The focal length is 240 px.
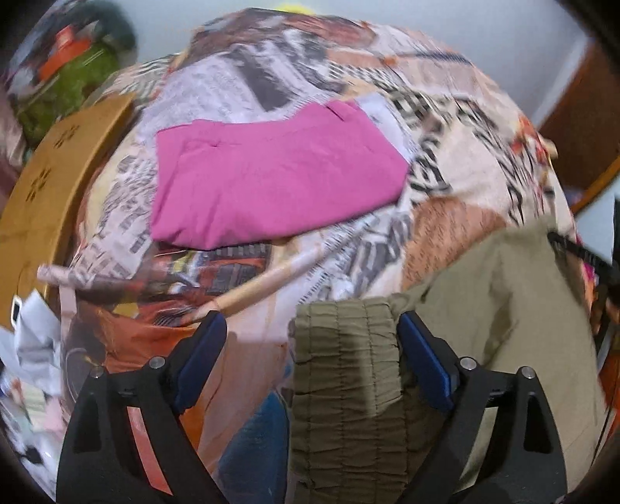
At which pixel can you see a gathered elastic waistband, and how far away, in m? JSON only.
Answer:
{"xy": [345, 372], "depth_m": 0.091}

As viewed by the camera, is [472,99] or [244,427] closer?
[244,427]

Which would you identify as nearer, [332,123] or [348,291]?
[348,291]

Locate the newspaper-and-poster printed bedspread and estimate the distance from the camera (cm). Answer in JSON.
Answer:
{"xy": [445, 233], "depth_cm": 16.5}

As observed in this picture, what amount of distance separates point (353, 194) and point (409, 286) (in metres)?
0.091

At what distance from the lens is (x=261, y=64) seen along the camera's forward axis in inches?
11.87

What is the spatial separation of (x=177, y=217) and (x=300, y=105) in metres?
0.243

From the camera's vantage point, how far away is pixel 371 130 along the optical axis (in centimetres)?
23.0

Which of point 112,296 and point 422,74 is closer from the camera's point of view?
point 112,296

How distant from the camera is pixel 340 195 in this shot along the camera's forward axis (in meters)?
0.197

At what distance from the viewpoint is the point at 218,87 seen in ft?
0.866

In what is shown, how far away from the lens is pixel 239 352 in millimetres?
153

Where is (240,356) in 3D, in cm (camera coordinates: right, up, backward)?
(-5.0, -7.5, -15.1)

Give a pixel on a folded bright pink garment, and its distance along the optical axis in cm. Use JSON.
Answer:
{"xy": [271, 178], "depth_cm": 20.6}

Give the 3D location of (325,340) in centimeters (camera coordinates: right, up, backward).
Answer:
(0.6, -4.1, -10.1)

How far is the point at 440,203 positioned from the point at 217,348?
182 mm

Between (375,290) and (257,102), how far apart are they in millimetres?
297

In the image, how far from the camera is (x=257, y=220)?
0.185 meters

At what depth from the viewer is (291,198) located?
19.8cm

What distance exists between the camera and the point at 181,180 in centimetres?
19.0
